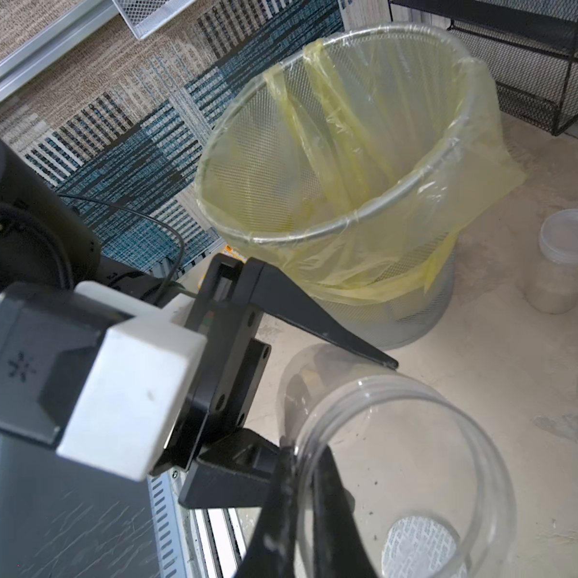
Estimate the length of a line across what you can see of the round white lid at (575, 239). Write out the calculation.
Real span ≈ 5.5 cm
Edges: (575, 209), (575, 264)
Span in pixels = 264 - 209 = 55 px
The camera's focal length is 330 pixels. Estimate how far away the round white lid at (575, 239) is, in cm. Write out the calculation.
Distance from the camera = focal length × real span / span in pixels = 330 × 5.5 / 55 = 33.0 cm
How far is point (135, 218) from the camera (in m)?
0.688
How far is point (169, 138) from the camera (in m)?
0.623
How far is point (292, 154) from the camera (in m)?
0.417
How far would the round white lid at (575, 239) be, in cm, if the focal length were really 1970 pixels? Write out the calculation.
Distance from the camera = focal length × real span / span in pixels = 1970 × 5.5 / 55 = 197.0 cm
